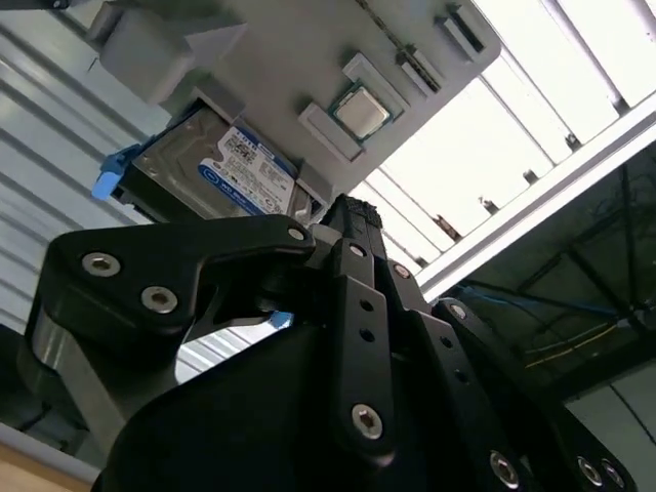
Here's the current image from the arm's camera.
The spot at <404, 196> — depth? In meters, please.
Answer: It's roughly 0.355 m from the lens.
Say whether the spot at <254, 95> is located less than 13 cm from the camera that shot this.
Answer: Nope
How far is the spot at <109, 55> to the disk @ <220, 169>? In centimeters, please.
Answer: My estimate is 8.2 cm.
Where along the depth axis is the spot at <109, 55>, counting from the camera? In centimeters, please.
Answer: 16.7 cm from the camera.
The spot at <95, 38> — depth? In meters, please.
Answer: 0.258 m or so.
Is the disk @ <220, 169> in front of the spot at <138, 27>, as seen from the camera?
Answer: Nope
